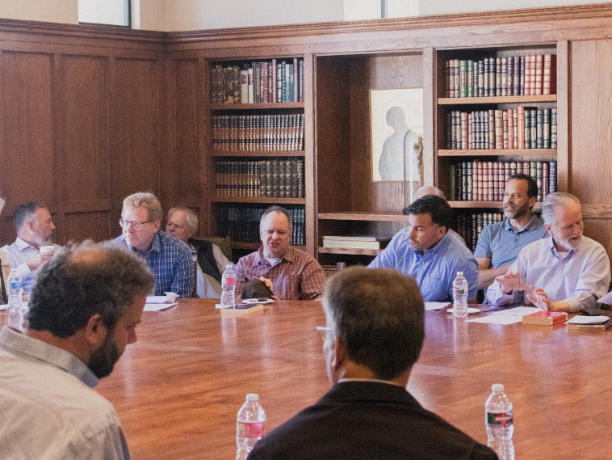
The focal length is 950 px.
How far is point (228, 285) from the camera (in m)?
5.09
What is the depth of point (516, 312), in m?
4.82
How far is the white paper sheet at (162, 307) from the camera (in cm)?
513.7
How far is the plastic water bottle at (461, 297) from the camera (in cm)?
475.8
